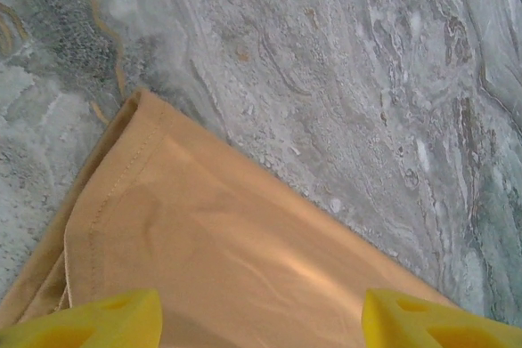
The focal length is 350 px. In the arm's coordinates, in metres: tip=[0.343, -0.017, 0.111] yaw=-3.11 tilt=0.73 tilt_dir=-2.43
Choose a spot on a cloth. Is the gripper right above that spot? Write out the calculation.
Cloth: at (263, 279)
Going straight down, the gripper lands at: (149, 245)
Error right in the image ≈ 0.070 m
Error up in the image ≈ -0.029 m
Image right, in the arm's axes = (cos(yaw), sin(yaw)) = (cos(-3.11), sin(-3.11)) = (-1.000, -0.032)
Image up, in the arm's axes = (-sin(yaw), cos(yaw)) = (0.032, -1.000)
Move = error right × image right + error up × image up = 0.070 × (-1.000, -0.032) + (-0.029) × (0.032, -1.000) = (-0.071, 0.027) m
New position = tip + move = (0.343, -0.017) + (-0.071, 0.027) = (0.272, 0.010) m
Distance to move = √((-0.071)² + 0.027²) = 0.076 m
Lined up (within 0.02 m)? 0.076 ≥ 0.02, so no
